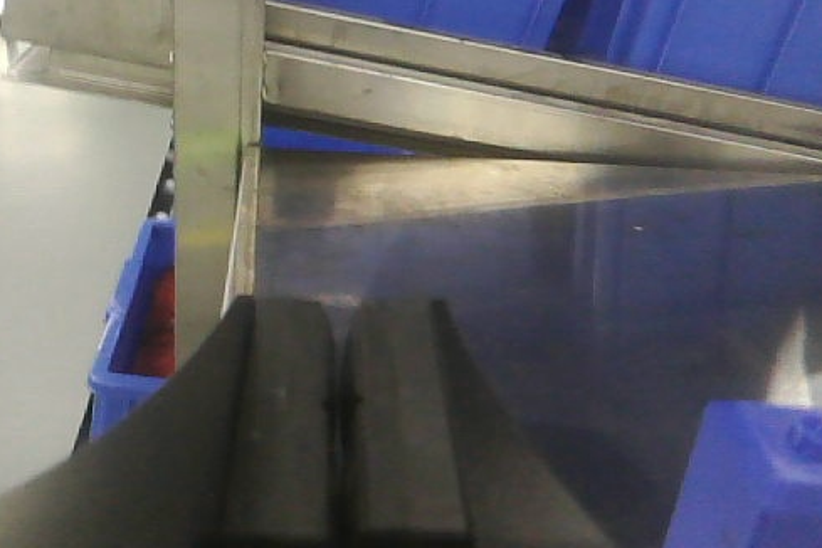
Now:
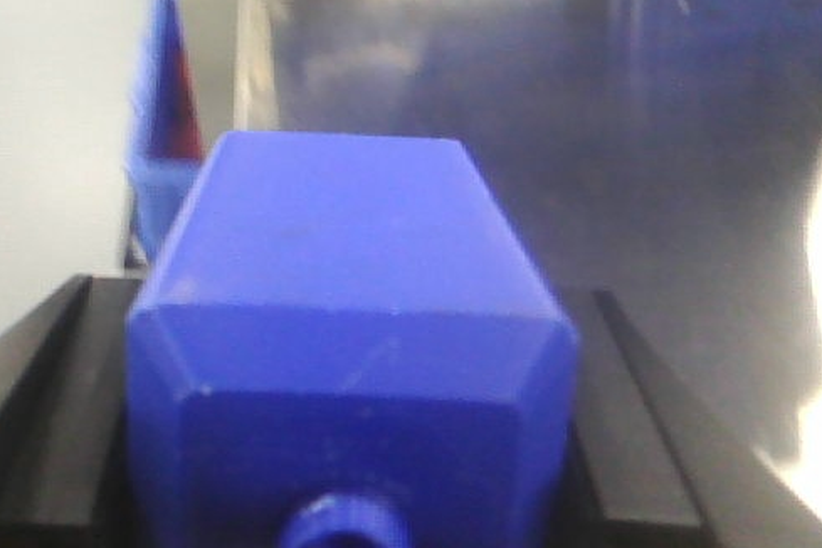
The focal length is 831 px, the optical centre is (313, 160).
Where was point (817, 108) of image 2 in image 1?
[768, 315]
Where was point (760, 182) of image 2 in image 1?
[721, 368]
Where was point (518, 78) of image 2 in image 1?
[493, 272]
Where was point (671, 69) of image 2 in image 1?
[632, 276]
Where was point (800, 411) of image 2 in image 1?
out of view
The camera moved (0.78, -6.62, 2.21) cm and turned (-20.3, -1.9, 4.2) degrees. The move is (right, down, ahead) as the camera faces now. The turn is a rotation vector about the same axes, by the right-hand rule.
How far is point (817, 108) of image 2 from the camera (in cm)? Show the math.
Match in image 1: (768, 315)
Lens distortion: small
With the camera's turn undone = (768, 315) rotated by (20.3, 1.9, -4.2) degrees = (806, -18)
Parallax in y = -18 - 108 = -126 px
Pixels from centre = -18 - 160 = -178 px
Depth = (focal length * move down - pixels from centre * move ahead) / parallax = (831 * (-6.62) - (-178) * 2.21) / (-126) = (-5501.22 - (-393.38)) / (-126) = -5107.84 / (-126) = 40.5 cm
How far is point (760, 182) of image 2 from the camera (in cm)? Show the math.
Match in image 1: (721, 368)
Lens distortion: small
With the camera's turn undone = (721, 368) rotated by (20.3, 1.9, -4.2) degrees = (751, 39)
Parallax in y = 39 - 182 = -143 px
Pixels from centre = 39 - 160 = -121 px
Depth = (focal length * move down - pixels from centre * move ahead) / parallax = (831 * (-6.62) - (-121) * 2.21) / (-143) = (-5501.22 - (-267.41)) / (-143) = -5233.81 / (-143) = 36.6 cm
